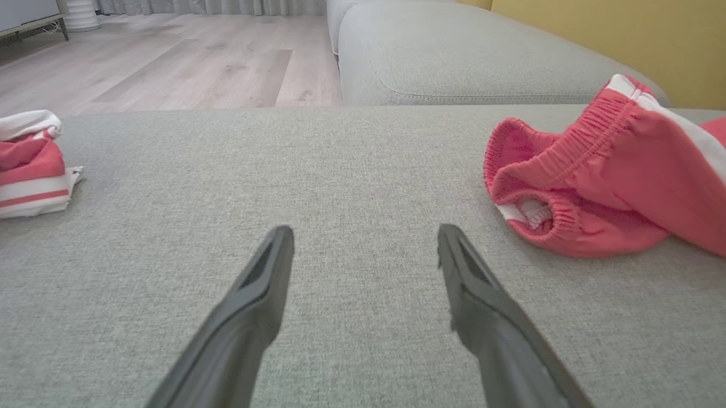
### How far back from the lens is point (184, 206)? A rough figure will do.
about 23 cm

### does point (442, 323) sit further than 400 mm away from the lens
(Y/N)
N

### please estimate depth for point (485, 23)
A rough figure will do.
about 97 cm

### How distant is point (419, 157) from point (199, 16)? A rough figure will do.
about 354 cm

